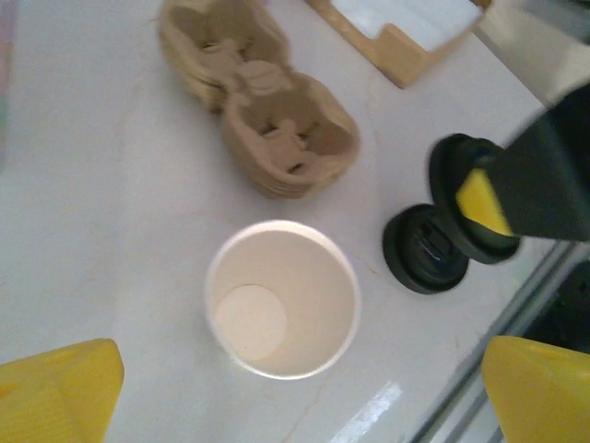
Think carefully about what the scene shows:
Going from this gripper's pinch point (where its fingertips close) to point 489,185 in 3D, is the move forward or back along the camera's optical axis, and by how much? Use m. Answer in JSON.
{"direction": "forward", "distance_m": 0.084}

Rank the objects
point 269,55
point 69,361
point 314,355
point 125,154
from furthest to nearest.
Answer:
1. point 269,55
2. point 125,154
3. point 314,355
4. point 69,361

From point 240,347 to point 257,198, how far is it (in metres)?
0.133

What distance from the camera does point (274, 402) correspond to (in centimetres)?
27.5

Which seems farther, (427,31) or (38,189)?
(427,31)

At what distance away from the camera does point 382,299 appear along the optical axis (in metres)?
0.337

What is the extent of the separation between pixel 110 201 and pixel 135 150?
0.177ft

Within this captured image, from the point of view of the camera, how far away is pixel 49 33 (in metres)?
0.345

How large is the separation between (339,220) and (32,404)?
0.309m

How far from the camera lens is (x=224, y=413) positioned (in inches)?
10.34

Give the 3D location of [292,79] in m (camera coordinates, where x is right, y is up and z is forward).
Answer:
(-0.003, 0.128, 0.329)

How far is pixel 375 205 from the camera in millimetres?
378

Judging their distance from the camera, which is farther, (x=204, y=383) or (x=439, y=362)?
(x=439, y=362)

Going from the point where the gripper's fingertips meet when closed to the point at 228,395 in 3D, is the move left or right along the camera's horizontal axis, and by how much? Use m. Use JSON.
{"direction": "left", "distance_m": 0.052}

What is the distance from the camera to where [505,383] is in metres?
0.085

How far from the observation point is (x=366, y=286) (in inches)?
13.29

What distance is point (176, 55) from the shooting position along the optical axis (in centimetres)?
30.7

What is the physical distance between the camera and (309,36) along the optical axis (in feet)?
1.486

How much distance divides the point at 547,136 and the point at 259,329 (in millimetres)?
232

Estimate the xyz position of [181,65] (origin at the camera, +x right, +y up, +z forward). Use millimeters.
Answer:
(-97, 132, 307)

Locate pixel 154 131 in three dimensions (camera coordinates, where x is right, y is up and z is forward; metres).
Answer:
(-0.132, 0.083, 0.337)

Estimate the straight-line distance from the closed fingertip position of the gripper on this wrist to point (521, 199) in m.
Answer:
0.134

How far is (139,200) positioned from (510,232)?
0.272 meters

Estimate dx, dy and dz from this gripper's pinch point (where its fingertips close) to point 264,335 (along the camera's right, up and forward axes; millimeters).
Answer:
(-27, -58, 199)

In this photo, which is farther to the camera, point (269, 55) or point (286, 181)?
point (269, 55)

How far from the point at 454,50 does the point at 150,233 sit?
502mm

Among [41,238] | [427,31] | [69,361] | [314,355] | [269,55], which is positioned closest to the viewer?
[69,361]
